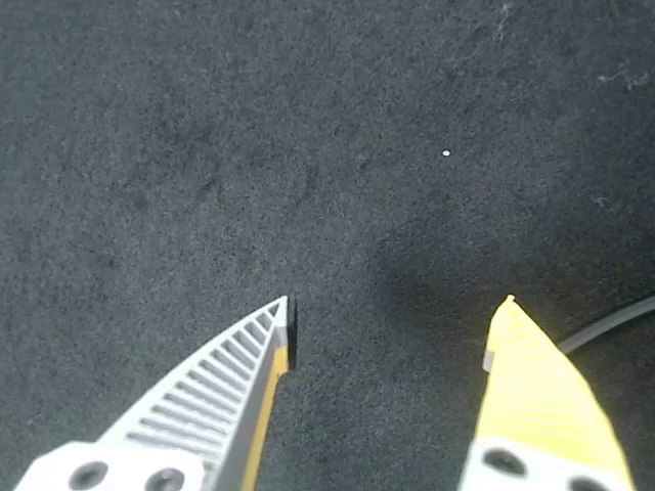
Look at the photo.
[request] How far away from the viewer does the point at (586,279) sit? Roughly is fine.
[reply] 0.15 metres
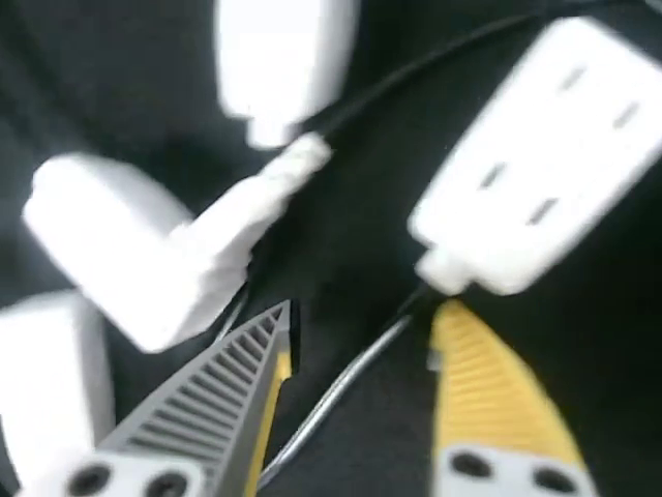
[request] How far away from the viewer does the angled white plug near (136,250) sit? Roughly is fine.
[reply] 0.09 metres
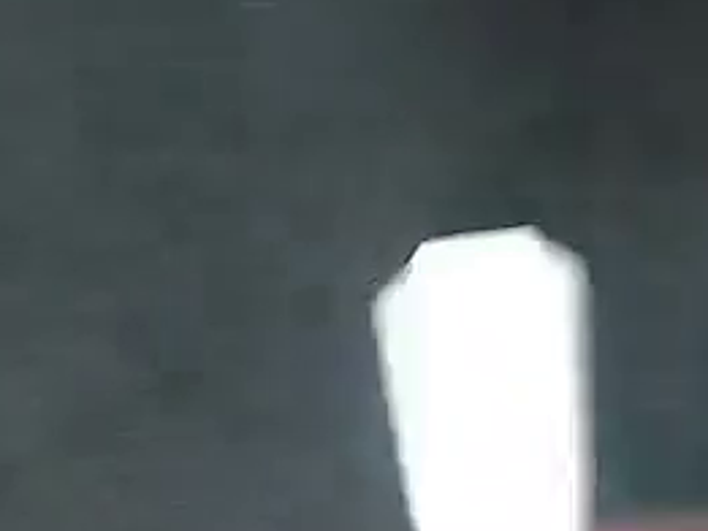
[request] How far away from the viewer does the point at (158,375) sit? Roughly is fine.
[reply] 0.21 metres
